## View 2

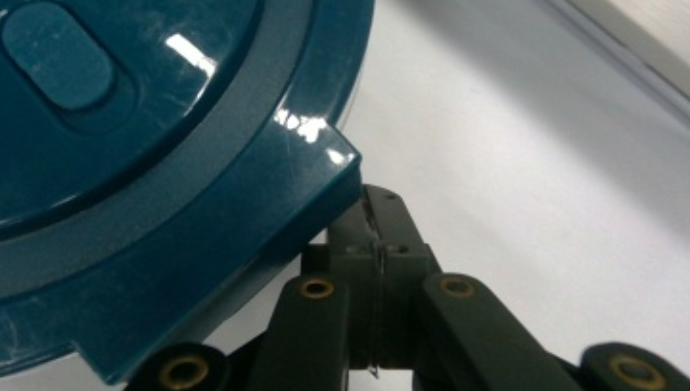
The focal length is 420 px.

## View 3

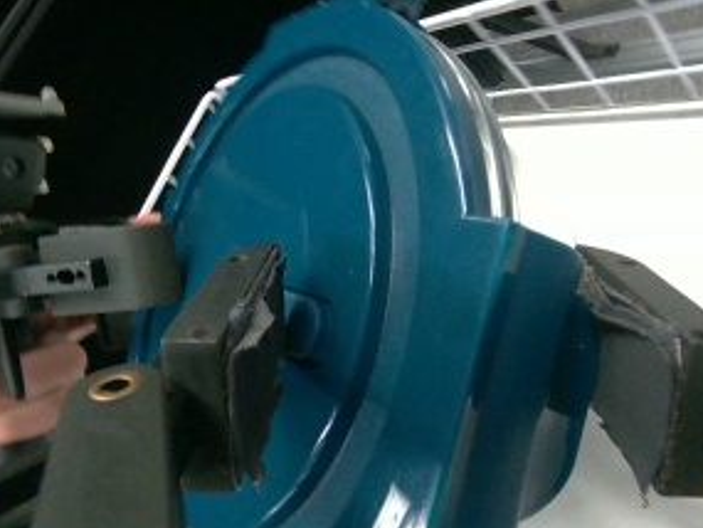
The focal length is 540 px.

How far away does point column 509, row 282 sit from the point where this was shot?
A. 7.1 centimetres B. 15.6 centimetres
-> A
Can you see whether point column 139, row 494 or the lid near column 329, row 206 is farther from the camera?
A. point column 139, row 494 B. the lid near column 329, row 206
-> B
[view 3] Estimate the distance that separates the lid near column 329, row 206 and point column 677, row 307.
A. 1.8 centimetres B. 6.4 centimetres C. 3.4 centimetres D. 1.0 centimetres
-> B
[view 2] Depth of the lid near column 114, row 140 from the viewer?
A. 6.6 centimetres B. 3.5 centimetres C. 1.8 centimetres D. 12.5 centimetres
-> A
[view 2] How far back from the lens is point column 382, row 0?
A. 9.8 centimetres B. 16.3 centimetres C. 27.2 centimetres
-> B
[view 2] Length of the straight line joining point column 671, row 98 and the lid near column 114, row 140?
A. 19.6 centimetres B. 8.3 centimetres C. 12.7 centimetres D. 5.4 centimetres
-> A
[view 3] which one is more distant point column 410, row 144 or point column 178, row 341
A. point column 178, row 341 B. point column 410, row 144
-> B
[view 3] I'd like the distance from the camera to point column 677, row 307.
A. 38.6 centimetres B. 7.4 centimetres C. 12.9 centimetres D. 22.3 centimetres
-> B
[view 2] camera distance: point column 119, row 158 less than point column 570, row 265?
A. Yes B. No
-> A
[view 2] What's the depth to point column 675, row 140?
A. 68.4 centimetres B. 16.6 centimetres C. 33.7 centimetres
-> B
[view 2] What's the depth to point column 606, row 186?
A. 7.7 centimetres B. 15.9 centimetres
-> B
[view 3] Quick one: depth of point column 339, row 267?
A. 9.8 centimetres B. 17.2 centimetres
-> A
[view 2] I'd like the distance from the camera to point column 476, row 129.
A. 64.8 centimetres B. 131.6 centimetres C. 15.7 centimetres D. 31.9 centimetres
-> C
